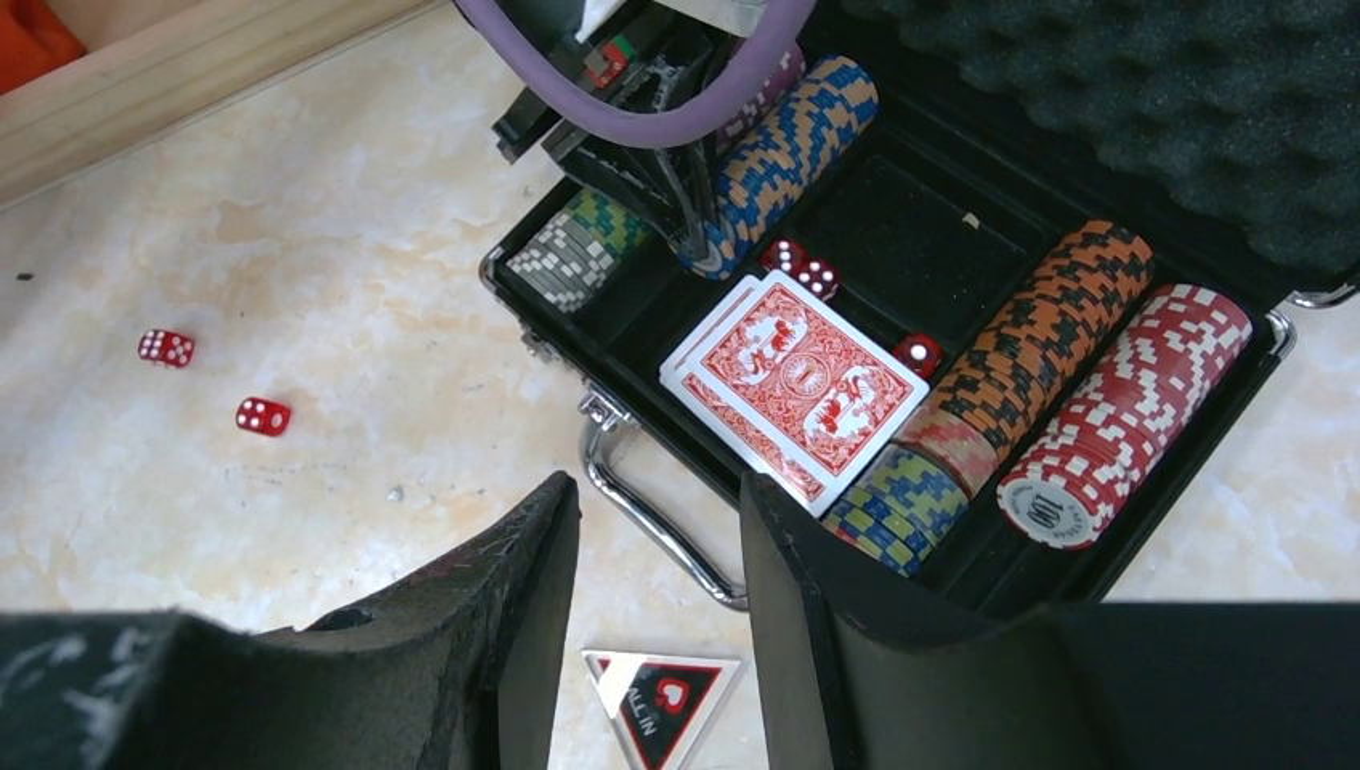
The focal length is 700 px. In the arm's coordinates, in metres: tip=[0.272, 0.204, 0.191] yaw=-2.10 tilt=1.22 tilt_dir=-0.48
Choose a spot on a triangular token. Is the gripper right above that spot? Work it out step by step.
Triangular token: at (661, 703)
Where the gripper would land: (717, 567)
Gap right in the image ≈ -0.025 m
Gap up in the image ≈ -0.056 m
Image right, in the arm's axes = (cos(yaw), sin(yaw)) = (cos(-2.10), sin(-2.10)) = (-0.505, -0.863)
Image up, in the arm's axes = (-sin(yaw), cos(yaw)) = (0.863, -0.505)
Move = gap right · image right + gap up · image up = -0.025 · (-0.505, -0.863) + (-0.056) · (0.863, -0.505) = (-0.036, 0.050) m
Goal = tip + move = (0.272, 0.204) + (-0.036, 0.050) = (0.236, 0.254) m
Length of the move = √((-0.036)² + 0.050²) = 0.062 m
Lined up (within 0.02 m)? 0.062 ≥ 0.02, so no
